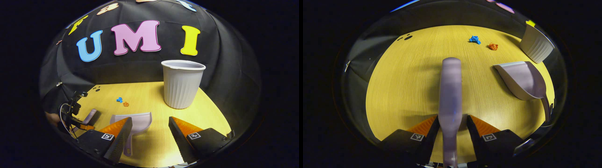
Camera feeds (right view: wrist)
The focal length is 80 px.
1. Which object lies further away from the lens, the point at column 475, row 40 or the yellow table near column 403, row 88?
the point at column 475, row 40
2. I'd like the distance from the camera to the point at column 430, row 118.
120 mm
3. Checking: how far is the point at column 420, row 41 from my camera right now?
253 mm
